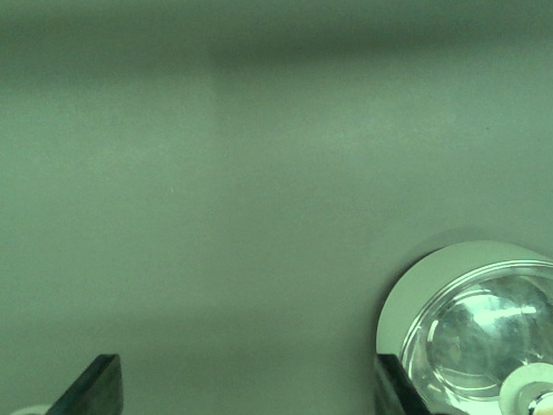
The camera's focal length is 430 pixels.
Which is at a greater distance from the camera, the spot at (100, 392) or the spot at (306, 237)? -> The spot at (306, 237).
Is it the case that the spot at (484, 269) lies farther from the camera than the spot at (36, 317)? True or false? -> False.
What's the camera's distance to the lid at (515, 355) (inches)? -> 20.3 inches.
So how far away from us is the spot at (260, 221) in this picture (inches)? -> 22.1 inches.
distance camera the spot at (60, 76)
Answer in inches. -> 22.4 inches.
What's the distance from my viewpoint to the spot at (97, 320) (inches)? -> 22.9 inches.
